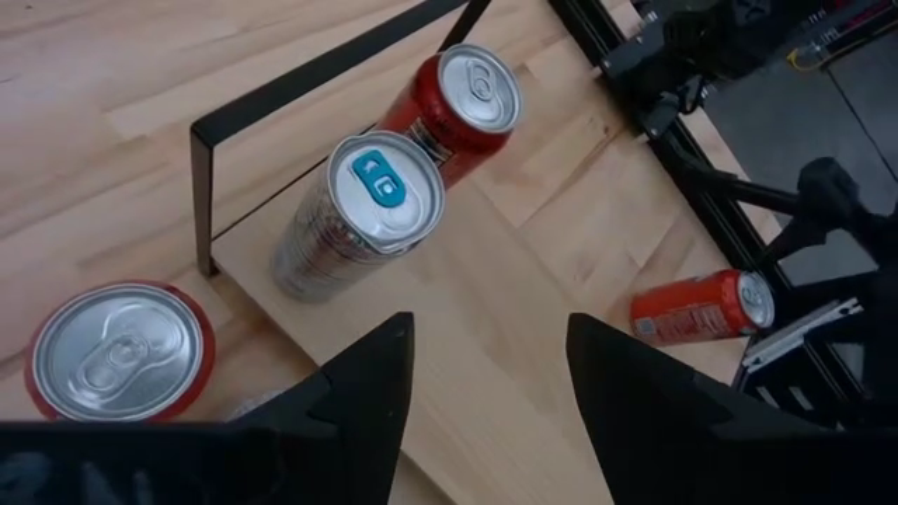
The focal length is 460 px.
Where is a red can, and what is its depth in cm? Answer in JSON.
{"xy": [453, 111], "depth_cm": 23.7}
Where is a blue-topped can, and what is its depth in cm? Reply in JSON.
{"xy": [369, 212], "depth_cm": 18.6}
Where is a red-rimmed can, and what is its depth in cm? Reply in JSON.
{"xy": [122, 344], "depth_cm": 17.8}
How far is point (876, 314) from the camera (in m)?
0.556
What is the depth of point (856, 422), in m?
0.647
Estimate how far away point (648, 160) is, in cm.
61.4
